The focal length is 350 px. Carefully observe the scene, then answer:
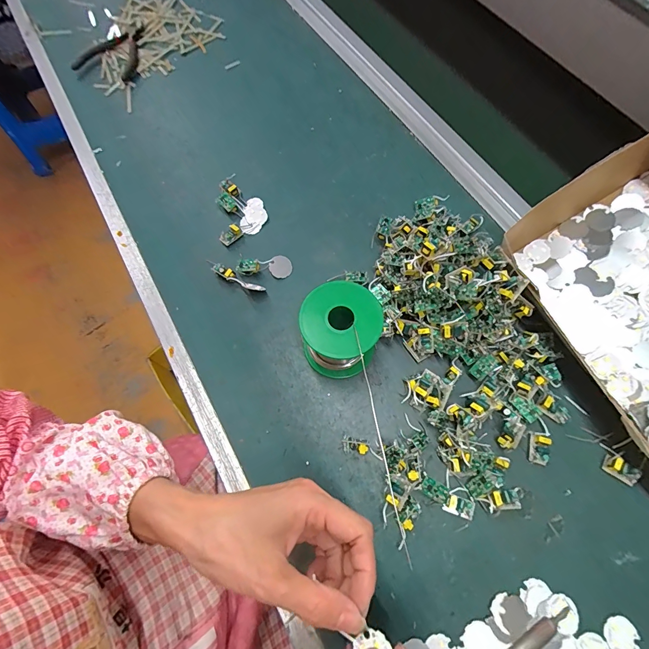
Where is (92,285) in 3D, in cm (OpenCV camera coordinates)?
(-77.9, -13.0, 118.2)

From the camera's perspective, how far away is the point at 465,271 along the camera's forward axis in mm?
307

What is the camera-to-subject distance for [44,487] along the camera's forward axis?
241mm

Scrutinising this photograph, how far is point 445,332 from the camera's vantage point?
31.9 cm

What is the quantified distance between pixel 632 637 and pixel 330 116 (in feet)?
1.95

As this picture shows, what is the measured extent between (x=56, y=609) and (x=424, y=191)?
1.580ft

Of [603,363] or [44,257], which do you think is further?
[44,257]

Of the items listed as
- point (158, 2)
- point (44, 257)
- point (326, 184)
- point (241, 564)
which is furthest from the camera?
point (44, 257)

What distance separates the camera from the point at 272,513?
214 mm

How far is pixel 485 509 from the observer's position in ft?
0.97

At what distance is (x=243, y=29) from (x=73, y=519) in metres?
0.66

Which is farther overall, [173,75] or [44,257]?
[44,257]

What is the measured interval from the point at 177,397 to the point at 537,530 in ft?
2.97

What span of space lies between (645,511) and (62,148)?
5.797ft

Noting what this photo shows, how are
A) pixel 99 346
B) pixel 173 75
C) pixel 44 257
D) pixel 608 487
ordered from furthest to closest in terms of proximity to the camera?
pixel 44 257 > pixel 99 346 > pixel 173 75 > pixel 608 487

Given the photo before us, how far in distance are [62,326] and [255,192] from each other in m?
1.13

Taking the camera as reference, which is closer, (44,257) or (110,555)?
(110,555)

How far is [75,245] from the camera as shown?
4.032ft

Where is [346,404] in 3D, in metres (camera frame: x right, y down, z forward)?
(0.021, 0.076, 0.335)

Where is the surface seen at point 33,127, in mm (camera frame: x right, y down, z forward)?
(-1047, -709, 1264)

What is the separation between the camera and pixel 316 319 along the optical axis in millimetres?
292

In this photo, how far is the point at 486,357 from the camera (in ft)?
1.07

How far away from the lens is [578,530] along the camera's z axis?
0.29 meters
